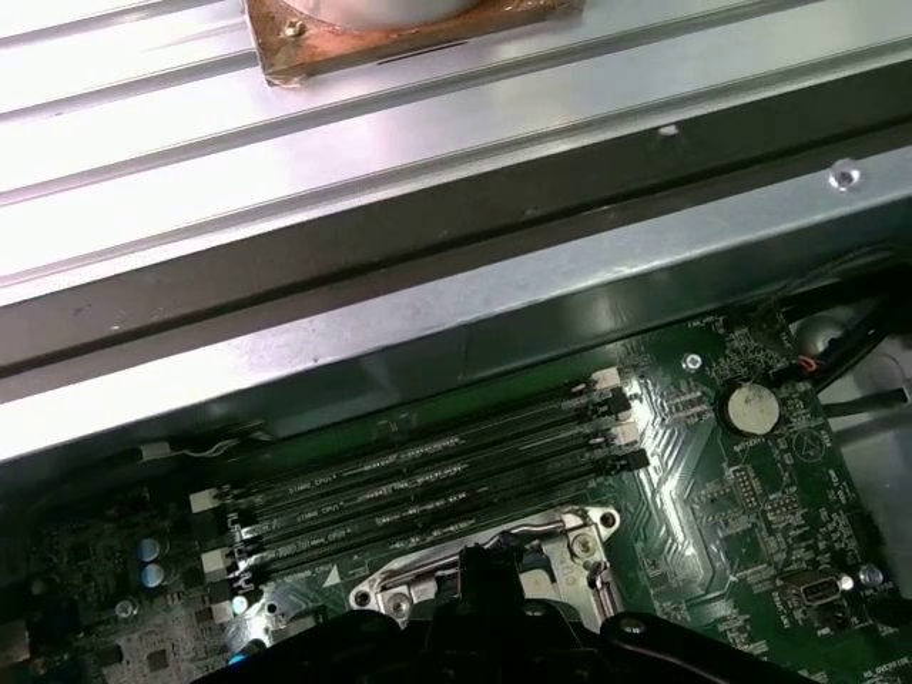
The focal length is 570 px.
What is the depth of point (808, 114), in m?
0.08
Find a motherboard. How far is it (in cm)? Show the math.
Pixel: (663, 473)
Edge pixels: (104, 499), (857, 499)
Size in the image = 857 - 104 = 753 px
Physical size ≈ 28.6 cm
Distance from the camera = focal length * physical size / size in the image = 570 * 28.6 / 753 = 21.6 cm
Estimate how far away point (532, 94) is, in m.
0.27
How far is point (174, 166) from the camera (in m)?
0.25
